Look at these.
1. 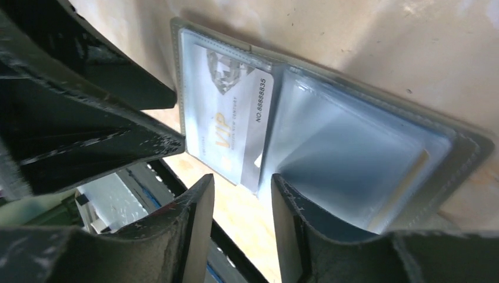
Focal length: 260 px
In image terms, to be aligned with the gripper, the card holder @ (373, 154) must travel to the left.
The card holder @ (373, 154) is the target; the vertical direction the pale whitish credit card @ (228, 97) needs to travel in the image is down.
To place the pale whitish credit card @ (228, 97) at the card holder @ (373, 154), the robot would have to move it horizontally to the right in the image.
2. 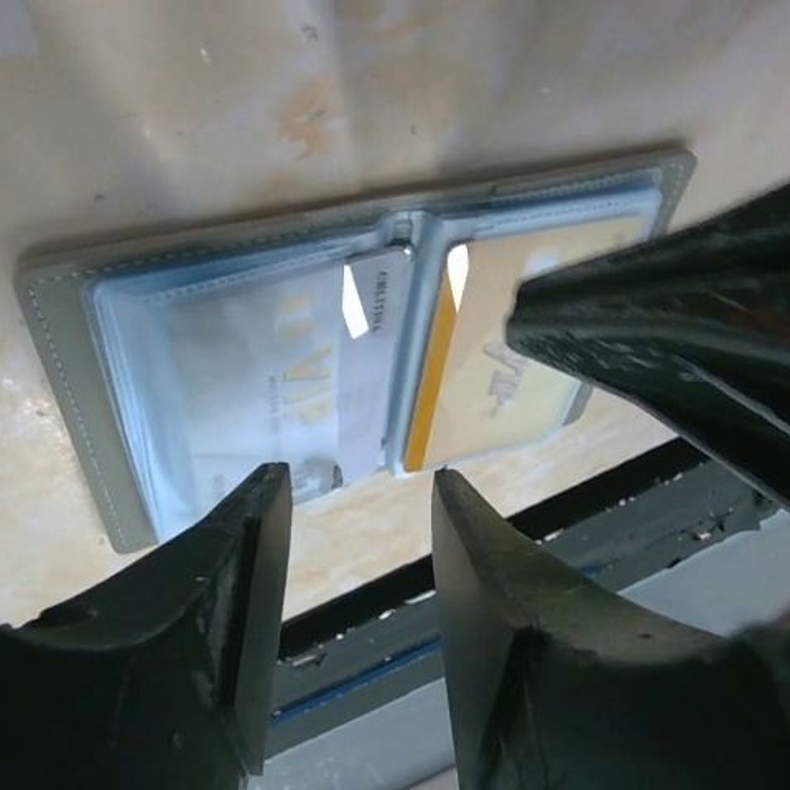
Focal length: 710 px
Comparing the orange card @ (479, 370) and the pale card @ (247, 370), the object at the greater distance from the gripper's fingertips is the orange card.
